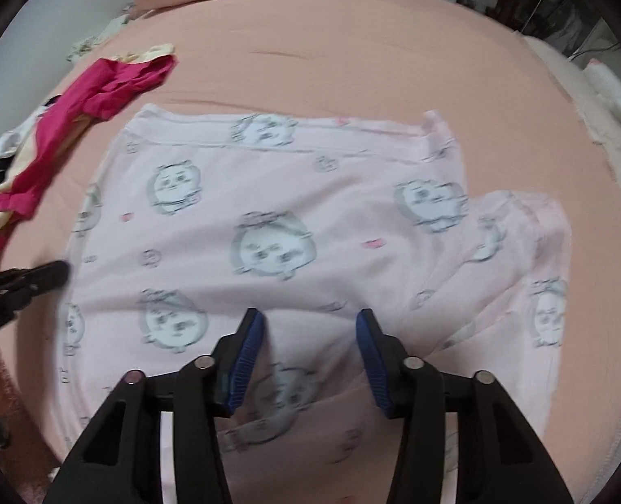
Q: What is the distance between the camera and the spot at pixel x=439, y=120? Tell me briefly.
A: Roughly 6.6 inches.
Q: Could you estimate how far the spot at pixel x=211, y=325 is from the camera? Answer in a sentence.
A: It's about 4.6 inches away.
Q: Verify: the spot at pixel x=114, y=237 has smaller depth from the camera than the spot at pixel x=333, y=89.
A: yes
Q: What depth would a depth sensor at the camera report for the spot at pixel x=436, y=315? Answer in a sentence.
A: The spot at pixel x=436, y=315 sits about 4.5 inches away.
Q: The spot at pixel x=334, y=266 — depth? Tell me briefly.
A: Roughly 4.9 inches from the viewpoint.
